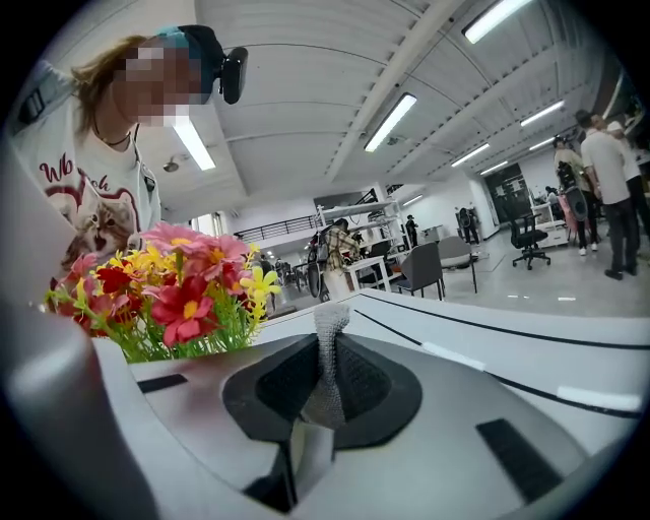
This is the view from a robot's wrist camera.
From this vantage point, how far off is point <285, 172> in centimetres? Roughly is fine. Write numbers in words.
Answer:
two hundred ninety-six centimetres
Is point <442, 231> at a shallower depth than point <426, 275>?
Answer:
no
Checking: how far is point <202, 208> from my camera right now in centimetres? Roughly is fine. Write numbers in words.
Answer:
two hundred seventy-nine centimetres
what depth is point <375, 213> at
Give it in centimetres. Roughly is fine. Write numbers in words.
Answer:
three hundred sixty-three centimetres
